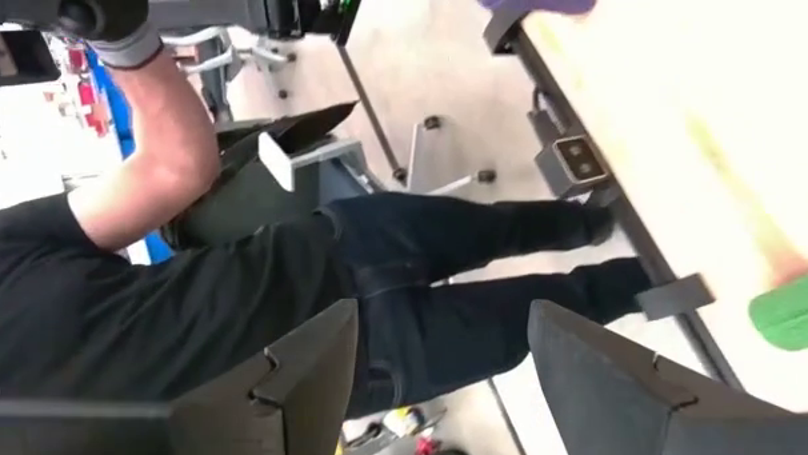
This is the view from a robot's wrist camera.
[request] The green roll at (790, 312): nearer than 600 millimetres to the end effector's fingertips?
[reply] yes
